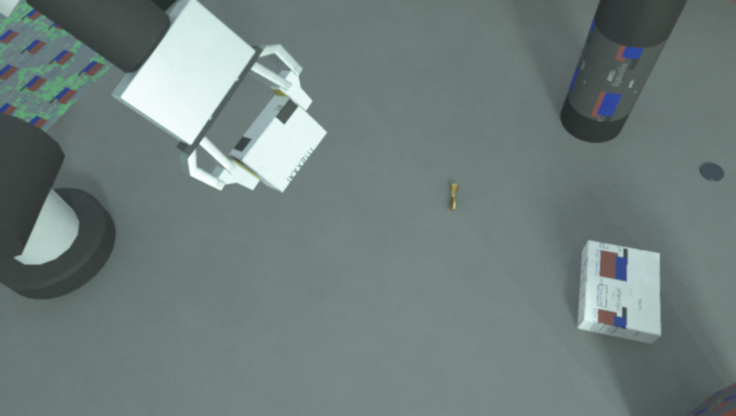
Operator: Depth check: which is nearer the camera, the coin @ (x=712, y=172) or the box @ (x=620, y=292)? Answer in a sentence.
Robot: Comparing the coin @ (x=712, y=172) with the box @ (x=620, y=292), the nearer to the camera is the box.
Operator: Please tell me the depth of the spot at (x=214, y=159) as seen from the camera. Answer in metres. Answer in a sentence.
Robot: The estimated depth of the spot at (x=214, y=159) from the camera is 0.406 meters.
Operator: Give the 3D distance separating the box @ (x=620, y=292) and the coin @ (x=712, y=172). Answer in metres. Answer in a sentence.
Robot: The vector from the box @ (x=620, y=292) to the coin @ (x=712, y=172) has a length of 0.217 meters.
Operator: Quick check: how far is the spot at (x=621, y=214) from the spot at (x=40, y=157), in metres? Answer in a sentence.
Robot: Between the spot at (x=621, y=214) and the spot at (x=40, y=157), the distance is 0.607 meters.
